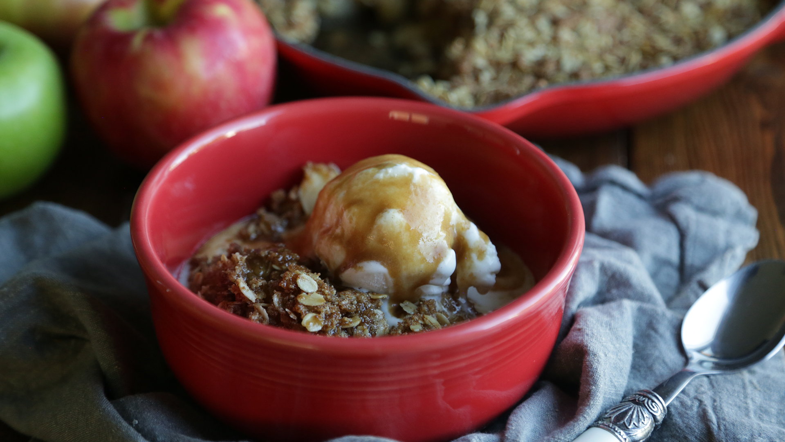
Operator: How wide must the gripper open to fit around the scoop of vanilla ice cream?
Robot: Around 44 millimetres.
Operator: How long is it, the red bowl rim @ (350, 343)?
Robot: Around 132 millimetres.
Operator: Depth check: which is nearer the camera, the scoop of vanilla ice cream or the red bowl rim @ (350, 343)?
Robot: The red bowl rim.
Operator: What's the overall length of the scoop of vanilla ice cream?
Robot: Around 63 millimetres.
